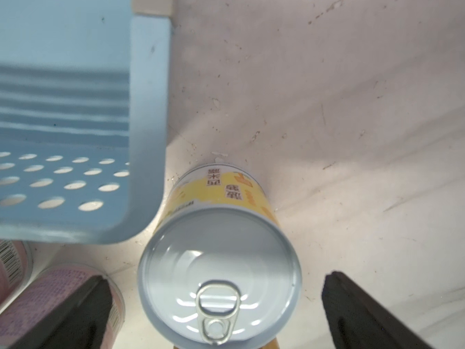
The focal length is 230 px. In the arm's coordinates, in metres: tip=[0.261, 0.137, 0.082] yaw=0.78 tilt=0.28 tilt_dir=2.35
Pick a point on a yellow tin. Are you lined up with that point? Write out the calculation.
Yellow tin: at (220, 238)
Going straight down, the gripper lands at: (216, 267)
Error right in the picture ≈ 0.002 m
Error up in the picture ≈ 0.013 m
Picture right, in the arm's axes = (cos(yaw), sin(yaw)) = (cos(0.78), sin(0.78)) = (0.711, 0.703)
Picture up, in the arm's axes = (-sin(yaw), cos(yaw)) = (-0.703, 0.711)
Move = error right × picture right + error up × picture up = 0.002 × (0.711, 0.703) + 0.013 × (-0.703, 0.711) = (-0.008, 0.011) m
Target = tip + move = (0.261, 0.137) + (-0.008, 0.011) = (0.253, 0.148) m
Length of the move = √((-0.008)² + 0.011²) = 0.014 m
Lined up (within 0.02 m)? 0.014 < 0.02, so yes
